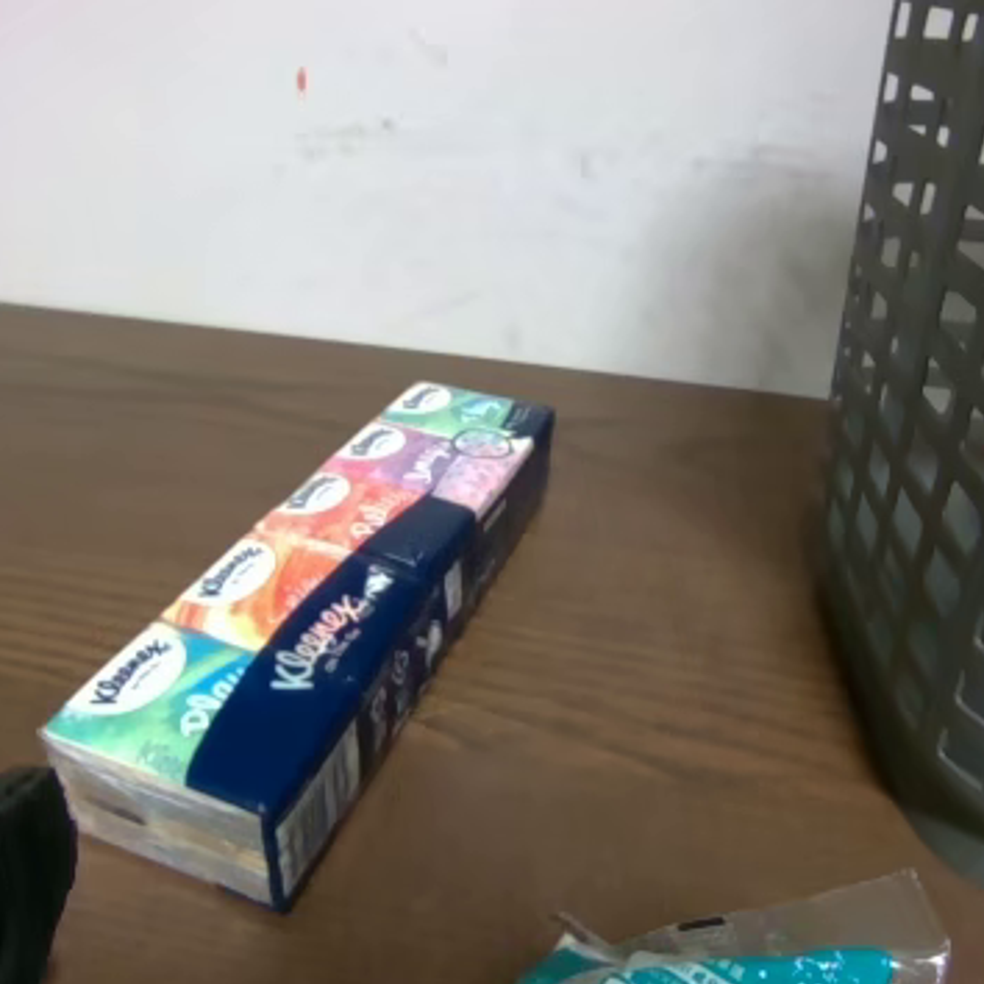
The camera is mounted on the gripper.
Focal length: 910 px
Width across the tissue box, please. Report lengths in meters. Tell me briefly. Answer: The tissue box: about 0.085 m.
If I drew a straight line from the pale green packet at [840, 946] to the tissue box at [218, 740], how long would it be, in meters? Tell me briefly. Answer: About 0.164 m apart.
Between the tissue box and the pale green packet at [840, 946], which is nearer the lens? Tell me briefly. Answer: The closer one is the pale green packet.
